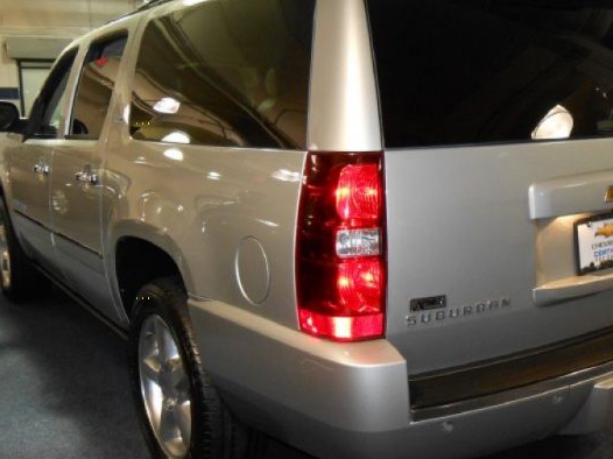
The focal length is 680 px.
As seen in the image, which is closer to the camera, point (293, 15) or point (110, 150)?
point (293, 15)

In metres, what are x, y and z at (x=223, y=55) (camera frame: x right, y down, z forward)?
(-0.26, -0.54, 2.15)

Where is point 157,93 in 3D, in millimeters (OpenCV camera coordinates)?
(-519, -478, 2456)

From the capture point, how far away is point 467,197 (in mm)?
1697

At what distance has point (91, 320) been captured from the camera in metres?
4.46

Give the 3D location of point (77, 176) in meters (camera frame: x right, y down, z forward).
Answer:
(-0.97, -0.23, 3.01)

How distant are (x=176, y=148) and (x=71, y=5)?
13.5 metres

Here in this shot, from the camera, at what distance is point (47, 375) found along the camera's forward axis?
3.60 metres

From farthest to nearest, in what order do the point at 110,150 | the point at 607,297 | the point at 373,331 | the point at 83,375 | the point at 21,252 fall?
1. the point at 21,252
2. the point at 83,375
3. the point at 110,150
4. the point at 607,297
5. the point at 373,331

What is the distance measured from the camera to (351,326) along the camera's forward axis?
1646 mm

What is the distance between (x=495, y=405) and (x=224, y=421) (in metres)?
0.90

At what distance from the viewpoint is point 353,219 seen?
1629 mm

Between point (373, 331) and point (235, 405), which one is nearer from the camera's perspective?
point (373, 331)

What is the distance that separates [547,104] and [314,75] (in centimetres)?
69

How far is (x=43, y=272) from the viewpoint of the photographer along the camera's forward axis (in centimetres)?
418

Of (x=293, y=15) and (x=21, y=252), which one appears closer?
(x=293, y=15)

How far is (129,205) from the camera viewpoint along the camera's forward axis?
2.45 meters

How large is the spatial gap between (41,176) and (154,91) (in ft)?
4.58

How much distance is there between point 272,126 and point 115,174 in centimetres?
98

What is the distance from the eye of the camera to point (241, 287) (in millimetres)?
1881

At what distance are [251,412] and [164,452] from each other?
26.1 inches

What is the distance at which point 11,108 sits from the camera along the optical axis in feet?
13.7

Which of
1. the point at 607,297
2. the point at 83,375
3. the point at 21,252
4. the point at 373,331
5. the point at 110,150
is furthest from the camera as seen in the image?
the point at 21,252
